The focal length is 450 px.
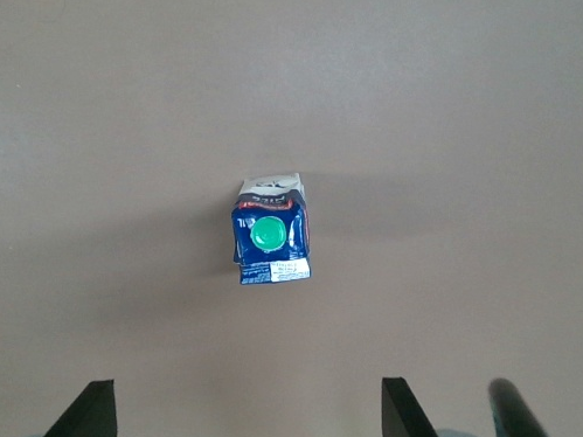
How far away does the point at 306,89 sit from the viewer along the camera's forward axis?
59.5 centimetres

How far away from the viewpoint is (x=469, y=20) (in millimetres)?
584

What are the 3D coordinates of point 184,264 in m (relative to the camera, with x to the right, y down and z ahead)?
(-0.152, 0.065, 0.636)

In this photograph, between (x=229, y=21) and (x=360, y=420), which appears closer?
(x=229, y=21)

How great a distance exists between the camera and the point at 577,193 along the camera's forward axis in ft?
2.069

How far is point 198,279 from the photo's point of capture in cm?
64.0

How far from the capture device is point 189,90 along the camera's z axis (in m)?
0.592

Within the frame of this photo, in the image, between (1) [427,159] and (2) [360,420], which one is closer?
(1) [427,159]

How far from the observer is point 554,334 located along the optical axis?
670 mm

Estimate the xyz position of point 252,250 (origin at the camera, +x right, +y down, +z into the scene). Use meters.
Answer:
(-0.037, 0.031, 0.429)

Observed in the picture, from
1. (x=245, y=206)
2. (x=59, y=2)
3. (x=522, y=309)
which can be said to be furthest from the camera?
(x=522, y=309)

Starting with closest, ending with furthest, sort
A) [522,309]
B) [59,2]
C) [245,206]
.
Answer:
[245,206], [59,2], [522,309]

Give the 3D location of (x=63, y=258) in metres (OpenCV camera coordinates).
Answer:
(-0.324, 0.057, 0.630)

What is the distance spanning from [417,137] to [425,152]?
0.93 inches

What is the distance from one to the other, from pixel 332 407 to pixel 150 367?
0.281m

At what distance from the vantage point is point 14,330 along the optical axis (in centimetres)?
64.8

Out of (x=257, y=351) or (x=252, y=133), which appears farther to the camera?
(x=257, y=351)

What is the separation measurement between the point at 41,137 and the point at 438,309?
603 mm

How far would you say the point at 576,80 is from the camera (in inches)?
23.69

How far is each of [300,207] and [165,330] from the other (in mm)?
334

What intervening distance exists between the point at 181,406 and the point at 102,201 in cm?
32.8

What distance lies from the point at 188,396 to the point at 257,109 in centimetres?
43.5

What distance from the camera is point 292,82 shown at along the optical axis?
1.947 ft
